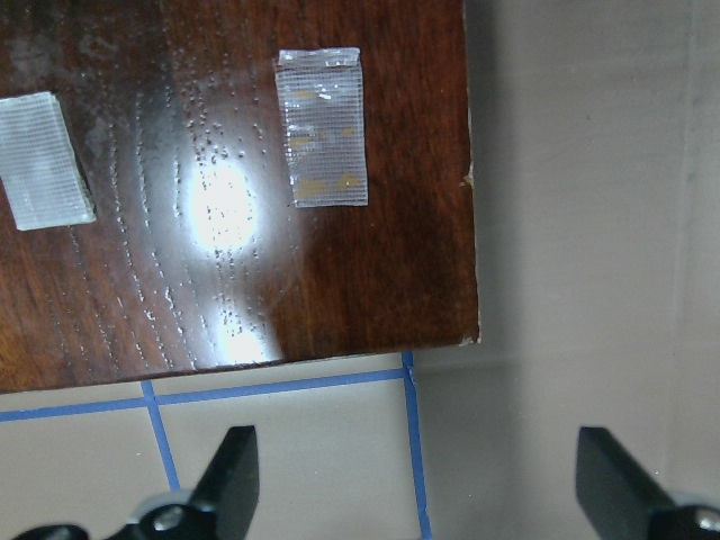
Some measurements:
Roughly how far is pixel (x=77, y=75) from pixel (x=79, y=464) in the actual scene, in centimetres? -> About 41.7 cm, straight-line.
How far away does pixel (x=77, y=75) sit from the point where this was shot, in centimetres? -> Estimated at 19.2 cm.
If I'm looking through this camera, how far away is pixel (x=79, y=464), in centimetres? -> Looks like 48.4 cm.
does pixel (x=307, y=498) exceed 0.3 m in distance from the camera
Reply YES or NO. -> YES
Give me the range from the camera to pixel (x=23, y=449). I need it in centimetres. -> Roughly 47.8 cm.
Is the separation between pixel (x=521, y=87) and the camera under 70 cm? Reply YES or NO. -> YES
